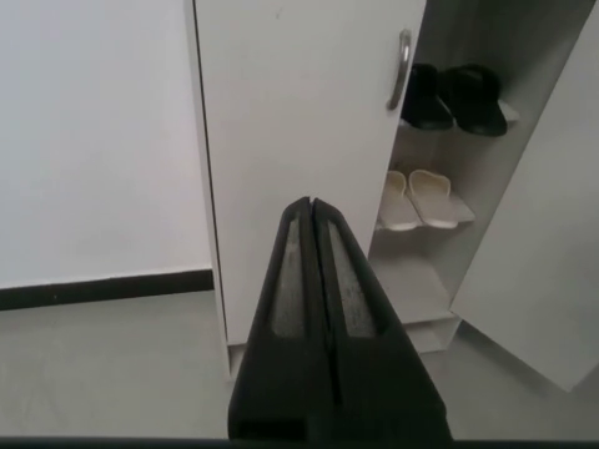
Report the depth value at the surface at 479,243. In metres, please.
0.758 m
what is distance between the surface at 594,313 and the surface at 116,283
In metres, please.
0.927 m
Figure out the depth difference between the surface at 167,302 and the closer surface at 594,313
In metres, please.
0.308 m
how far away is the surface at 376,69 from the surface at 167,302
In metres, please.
0.737 m
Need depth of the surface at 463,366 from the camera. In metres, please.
0.923 m
